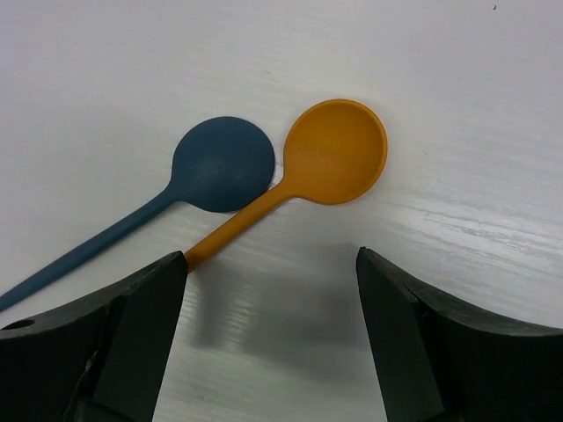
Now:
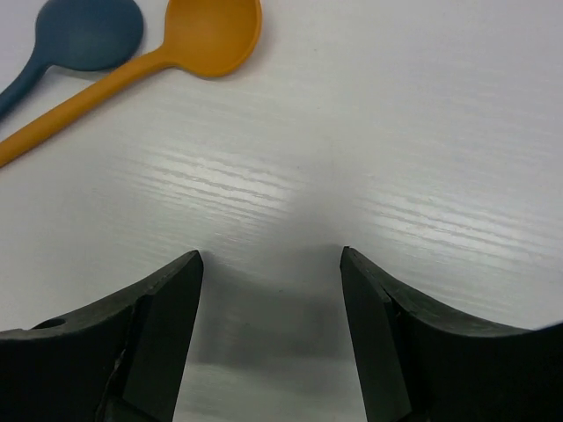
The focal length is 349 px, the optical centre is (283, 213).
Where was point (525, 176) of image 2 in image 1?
out of view
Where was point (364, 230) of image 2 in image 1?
hidden
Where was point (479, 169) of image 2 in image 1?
out of view
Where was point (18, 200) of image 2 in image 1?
hidden
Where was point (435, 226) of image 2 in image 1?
hidden
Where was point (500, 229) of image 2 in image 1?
out of view
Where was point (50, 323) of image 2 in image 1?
on the gripper
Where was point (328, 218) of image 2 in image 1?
hidden
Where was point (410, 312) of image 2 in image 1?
on the gripper
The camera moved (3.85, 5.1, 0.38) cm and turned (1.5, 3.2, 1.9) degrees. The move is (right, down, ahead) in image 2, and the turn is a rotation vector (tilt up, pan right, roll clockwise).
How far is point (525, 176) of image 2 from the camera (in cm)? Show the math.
Match in image 1: out of view, so can't triangulate
Depth by eye ≈ 14.7 cm
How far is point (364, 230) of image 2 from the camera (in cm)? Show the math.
Match in image 1: hidden, so can't triangulate
Depth by eye ≈ 14.9 cm
